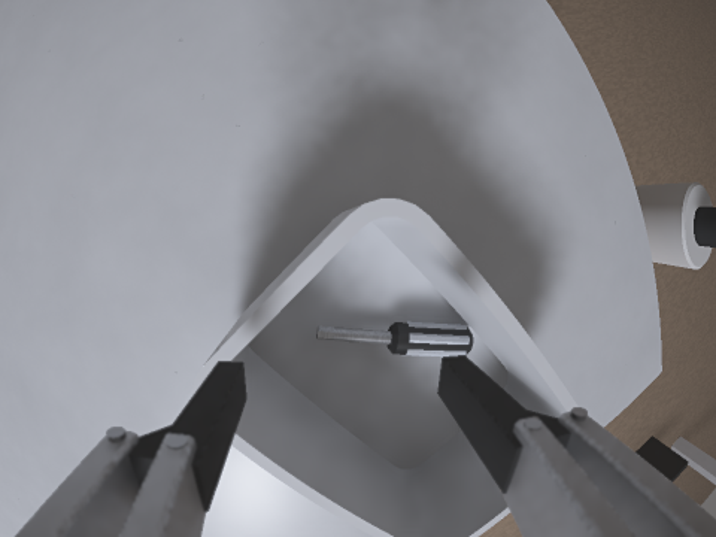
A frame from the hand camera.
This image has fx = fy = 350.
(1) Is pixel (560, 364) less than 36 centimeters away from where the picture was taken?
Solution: Yep.
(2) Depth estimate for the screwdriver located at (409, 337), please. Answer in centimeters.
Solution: Roughly 20.5 centimeters.
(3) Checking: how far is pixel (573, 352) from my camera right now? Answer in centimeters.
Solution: Roughly 25.2 centimeters.
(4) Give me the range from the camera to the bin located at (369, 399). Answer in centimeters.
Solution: Roughly 22.9 centimeters.
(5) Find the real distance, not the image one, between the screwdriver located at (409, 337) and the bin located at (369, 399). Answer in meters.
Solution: Roughly 0.058 meters.
